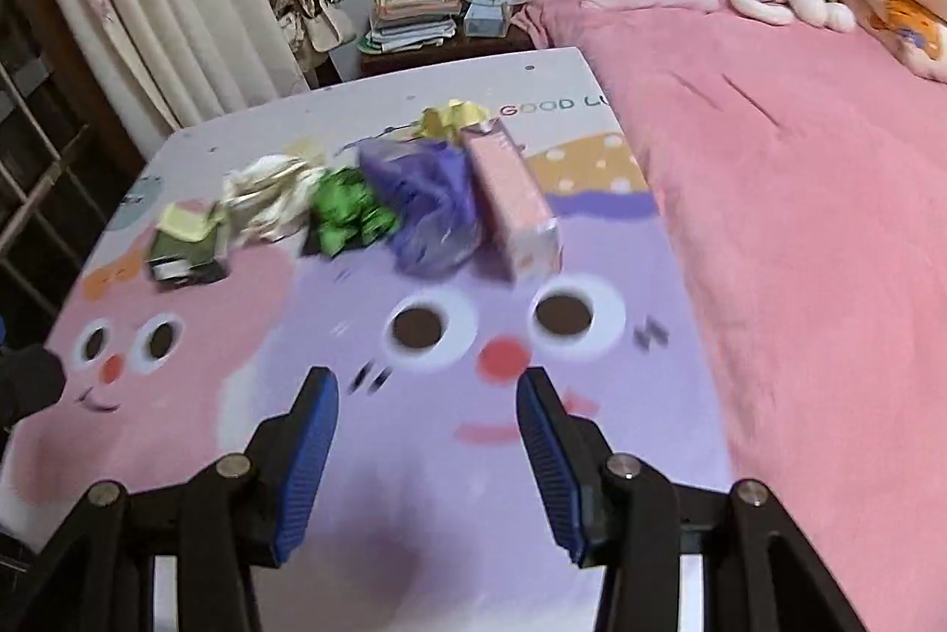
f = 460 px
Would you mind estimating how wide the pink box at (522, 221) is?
0.040 m wide.

